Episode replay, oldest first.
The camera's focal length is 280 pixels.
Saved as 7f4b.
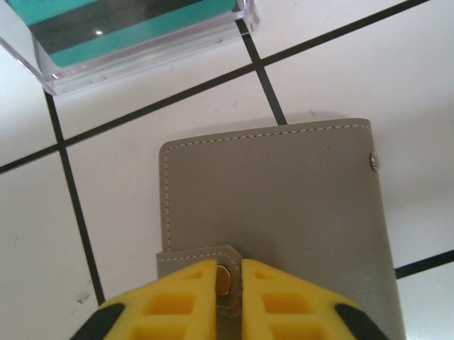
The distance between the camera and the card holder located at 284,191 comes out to 10 cm.
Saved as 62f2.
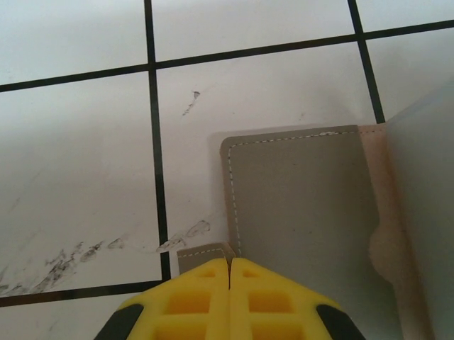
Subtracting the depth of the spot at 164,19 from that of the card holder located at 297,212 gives -3 cm.
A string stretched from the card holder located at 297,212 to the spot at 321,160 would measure 2 cm.
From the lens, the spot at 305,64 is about 13 cm away.
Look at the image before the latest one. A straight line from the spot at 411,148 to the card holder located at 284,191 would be 6 cm long.
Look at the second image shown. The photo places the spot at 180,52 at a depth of 14 cm.
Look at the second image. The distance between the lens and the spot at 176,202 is 12 cm.
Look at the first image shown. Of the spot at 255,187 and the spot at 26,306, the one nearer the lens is the spot at 255,187.
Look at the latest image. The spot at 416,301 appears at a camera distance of 10 cm.
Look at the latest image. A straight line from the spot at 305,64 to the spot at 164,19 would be 7 cm long.
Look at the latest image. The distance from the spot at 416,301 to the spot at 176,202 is 10 cm.
